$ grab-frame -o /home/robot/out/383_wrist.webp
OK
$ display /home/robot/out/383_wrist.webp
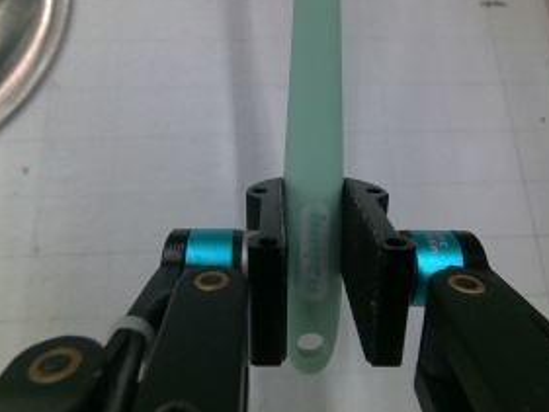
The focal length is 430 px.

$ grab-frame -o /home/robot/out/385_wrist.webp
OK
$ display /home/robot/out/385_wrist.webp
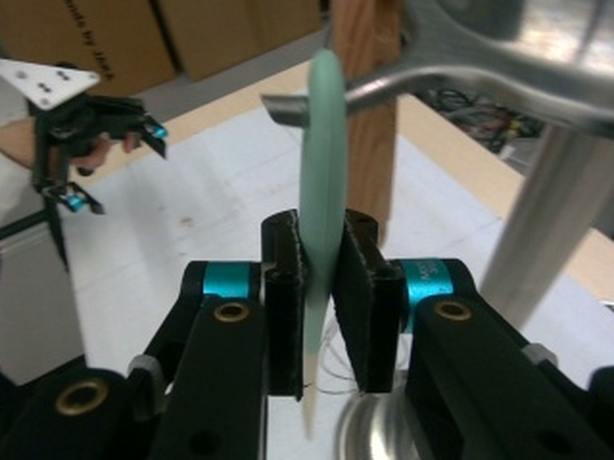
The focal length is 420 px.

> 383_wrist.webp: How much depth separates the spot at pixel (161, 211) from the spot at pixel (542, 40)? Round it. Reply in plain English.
The gap is 0.03 metres.
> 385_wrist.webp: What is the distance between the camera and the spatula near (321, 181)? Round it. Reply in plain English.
Roughly 0.09 metres.
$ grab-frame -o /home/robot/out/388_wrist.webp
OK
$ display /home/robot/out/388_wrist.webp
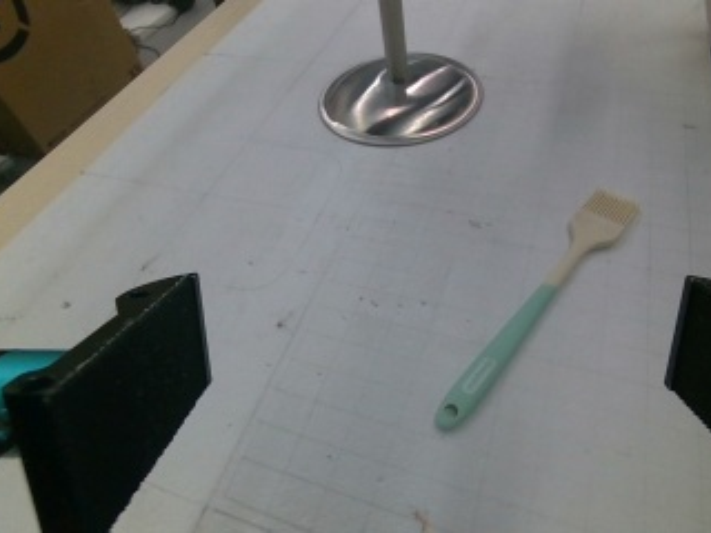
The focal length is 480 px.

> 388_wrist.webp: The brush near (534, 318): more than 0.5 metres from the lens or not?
nope
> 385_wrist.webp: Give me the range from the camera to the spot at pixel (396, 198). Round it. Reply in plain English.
I'd estimate 0.55 metres.
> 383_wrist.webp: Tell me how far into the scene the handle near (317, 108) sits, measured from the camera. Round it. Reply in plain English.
Its depth is about 0.09 metres.
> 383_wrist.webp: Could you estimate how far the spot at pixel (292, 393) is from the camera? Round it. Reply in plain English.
That's 0.13 metres.
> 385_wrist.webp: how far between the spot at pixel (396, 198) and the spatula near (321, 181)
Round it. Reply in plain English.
0.48 metres
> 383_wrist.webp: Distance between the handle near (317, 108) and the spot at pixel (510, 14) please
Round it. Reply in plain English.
It comes to 0.13 metres.
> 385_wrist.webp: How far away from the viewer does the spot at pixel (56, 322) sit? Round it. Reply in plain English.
Depth: 1.23 metres.
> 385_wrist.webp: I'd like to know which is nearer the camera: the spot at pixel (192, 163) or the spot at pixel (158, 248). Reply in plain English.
I'd say the spot at pixel (158, 248).
